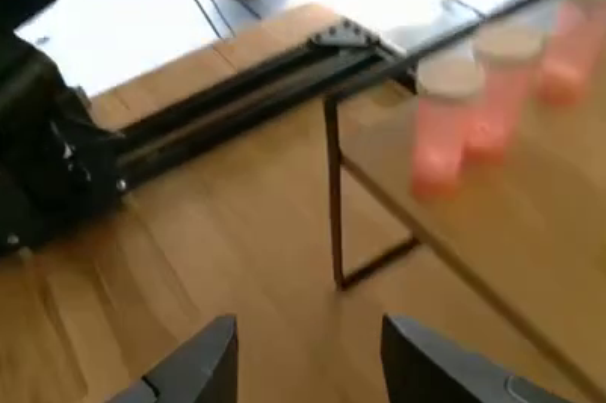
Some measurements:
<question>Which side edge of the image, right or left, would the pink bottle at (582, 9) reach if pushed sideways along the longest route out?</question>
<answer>Left</answer>
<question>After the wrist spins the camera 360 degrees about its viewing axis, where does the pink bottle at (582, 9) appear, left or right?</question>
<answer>Right</answer>
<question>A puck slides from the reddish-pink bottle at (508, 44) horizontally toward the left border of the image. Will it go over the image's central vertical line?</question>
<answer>Yes</answer>
